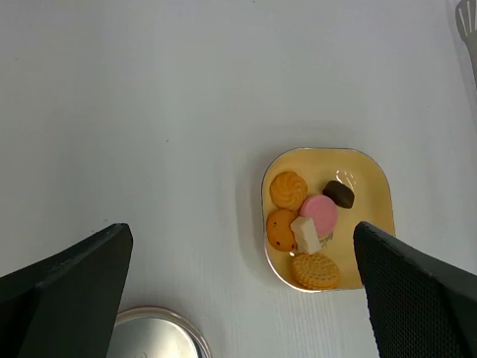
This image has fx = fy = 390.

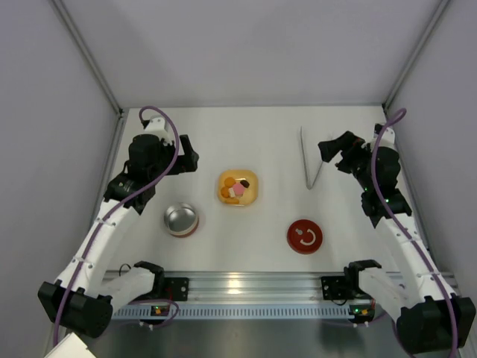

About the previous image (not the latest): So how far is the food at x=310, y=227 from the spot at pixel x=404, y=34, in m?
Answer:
Approx. 0.297 m
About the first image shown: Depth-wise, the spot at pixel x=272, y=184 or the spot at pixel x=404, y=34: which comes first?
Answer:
The spot at pixel x=272, y=184
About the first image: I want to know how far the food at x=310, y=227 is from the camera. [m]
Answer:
Approx. 0.386 m
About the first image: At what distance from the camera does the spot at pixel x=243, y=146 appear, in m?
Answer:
Approx. 0.415 m
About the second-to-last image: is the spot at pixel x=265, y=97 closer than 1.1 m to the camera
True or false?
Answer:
True
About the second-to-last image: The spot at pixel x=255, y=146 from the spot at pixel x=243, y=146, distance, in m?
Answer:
Approx. 0.013 m
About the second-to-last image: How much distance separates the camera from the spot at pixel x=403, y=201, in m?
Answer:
Approx. 0.448 m
